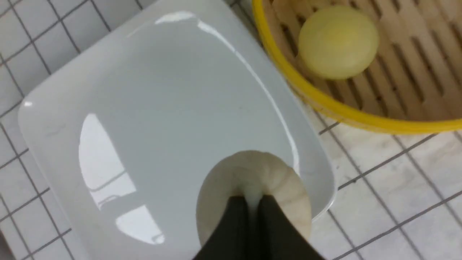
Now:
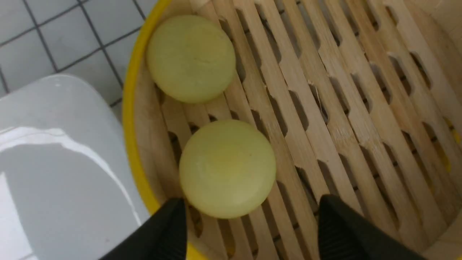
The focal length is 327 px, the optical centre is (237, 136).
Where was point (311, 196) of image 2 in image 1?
[404, 65]
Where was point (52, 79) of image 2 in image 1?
out of view
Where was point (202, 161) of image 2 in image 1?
[319, 35]
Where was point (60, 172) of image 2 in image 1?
[192, 67]
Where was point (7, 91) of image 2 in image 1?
[137, 8]
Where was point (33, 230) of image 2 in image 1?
[178, 112]
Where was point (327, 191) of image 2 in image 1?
[419, 60]
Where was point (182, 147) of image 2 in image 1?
[294, 34]
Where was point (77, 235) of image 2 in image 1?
[211, 113]
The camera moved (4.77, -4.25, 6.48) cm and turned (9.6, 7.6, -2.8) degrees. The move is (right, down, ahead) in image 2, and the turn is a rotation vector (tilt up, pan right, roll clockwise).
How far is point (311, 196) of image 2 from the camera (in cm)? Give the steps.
In image 1: (404, 65)
Lens distortion: small
Without the rotation = (404, 65) rotated by (-9.6, -7.6, 2.8) degrees = (352, 130)
Parallax in y = 130 - 196 = -66 px
Pixels from centre = 130 - 136 = -6 px
Depth = (focal length * move down - pixels from centre * move ahead) / parallax = (327 * (-4.25) - (-6) * 6.48) / (-66) = (-1389.75 - (-38.88)) / (-66) = -1350.87 / (-66) = 20.5 cm
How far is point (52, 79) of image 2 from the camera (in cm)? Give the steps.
In image 1: out of view, so can't triangulate
Estimated depth ≈ 24.4 cm
